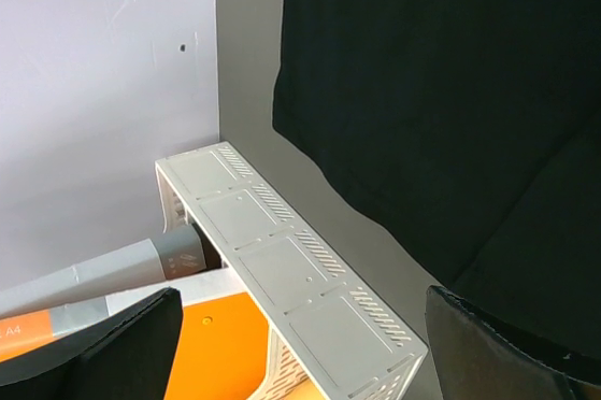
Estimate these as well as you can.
[request] A crop window starts centred on the image; to move it farther from the black cloth at (467, 114), should it slide right or left?
[reply] Left
[request] Which vertical edge of the frame is not the closest one to the black cloth at (467, 114), left or right?
[reply] Left
